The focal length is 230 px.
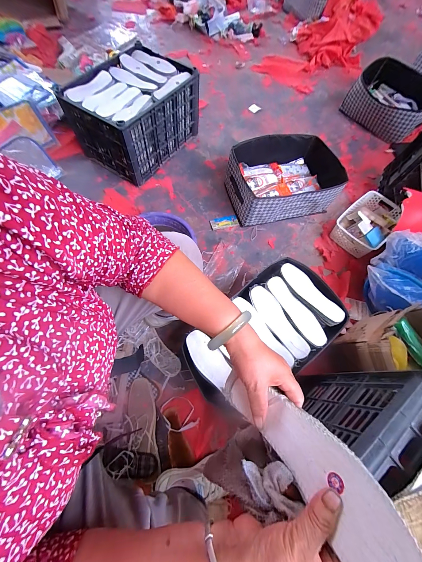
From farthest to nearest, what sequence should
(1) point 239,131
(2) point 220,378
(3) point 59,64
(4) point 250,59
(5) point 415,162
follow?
(4) point 250,59, (3) point 59,64, (1) point 239,131, (5) point 415,162, (2) point 220,378

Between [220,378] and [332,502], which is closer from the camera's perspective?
[332,502]

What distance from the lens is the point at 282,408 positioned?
279 millimetres

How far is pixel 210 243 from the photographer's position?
3.154 feet

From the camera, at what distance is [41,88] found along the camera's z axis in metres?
1.188

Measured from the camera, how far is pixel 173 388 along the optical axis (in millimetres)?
746

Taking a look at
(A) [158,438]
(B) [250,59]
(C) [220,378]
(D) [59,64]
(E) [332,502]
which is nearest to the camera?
(E) [332,502]

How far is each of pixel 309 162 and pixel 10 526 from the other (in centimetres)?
133.8

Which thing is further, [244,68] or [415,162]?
[244,68]

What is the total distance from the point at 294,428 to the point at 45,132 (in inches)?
61.99

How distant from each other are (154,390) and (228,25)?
2417mm

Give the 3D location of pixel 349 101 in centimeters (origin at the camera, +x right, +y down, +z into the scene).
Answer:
(79.5, -102.9, 131.7)

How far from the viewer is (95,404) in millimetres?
259

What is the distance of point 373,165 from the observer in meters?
1.209

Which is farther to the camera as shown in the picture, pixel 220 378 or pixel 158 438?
pixel 158 438

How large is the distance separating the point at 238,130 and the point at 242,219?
64.4cm

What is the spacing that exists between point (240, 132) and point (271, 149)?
1.242 feet

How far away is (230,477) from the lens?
0.277 m

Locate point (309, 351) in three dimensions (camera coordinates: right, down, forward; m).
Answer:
(0.276, 0.198, 0.644)

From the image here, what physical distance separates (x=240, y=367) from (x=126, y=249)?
210 mm

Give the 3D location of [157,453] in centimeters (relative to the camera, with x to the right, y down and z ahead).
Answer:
(-15.7, 50.5, 67.3)

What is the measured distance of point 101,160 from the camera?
1.123 metres

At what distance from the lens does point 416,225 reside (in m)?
0.883
